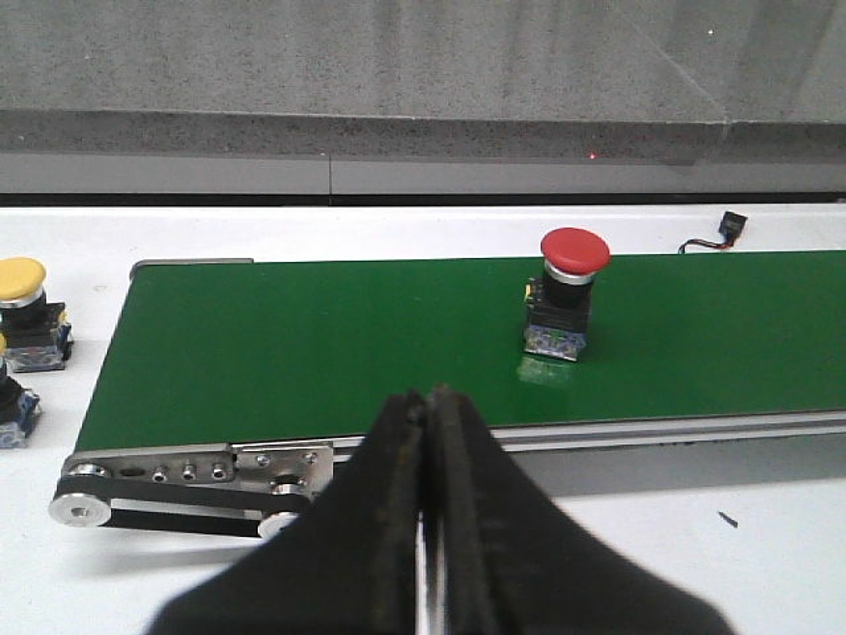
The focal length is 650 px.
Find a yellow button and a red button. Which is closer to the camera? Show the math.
Yellow button: pixel (21, 274), depth ≈ 41.2 cm
Red button: pixel (576, 252), depth ≈ 36.7 cm
Comparison: 36.7 < 41.2
Closer: red button
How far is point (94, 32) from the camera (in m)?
0.661
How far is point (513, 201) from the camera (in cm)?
66.4
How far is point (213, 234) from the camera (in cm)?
57.8
